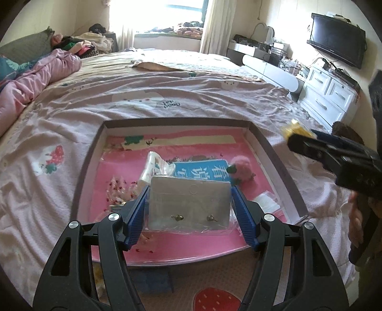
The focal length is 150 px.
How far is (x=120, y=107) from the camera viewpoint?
0.34 meters

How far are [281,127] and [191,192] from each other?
0.38 metres

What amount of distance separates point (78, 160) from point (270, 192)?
324 millimetres

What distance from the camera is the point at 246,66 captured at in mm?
1817

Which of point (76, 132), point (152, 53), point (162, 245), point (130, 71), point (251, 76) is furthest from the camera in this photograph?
point (152, 53)

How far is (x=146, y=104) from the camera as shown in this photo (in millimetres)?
355

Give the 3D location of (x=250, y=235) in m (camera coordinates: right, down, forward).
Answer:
(0.034, 0.047, 0.069)

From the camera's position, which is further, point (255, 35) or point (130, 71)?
point (255, 35)

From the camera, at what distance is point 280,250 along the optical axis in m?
0.05

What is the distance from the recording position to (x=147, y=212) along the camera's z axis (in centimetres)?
9.5

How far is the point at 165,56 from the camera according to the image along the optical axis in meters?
0.94

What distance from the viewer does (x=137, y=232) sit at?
0.08 metres

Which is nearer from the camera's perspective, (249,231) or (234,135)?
(249,231)

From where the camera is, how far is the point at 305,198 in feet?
0.66

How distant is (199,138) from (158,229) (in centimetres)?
20.6

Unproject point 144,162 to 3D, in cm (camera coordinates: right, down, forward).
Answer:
(-7.3, 1.6, 22.4)

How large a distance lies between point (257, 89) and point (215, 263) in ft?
2.21
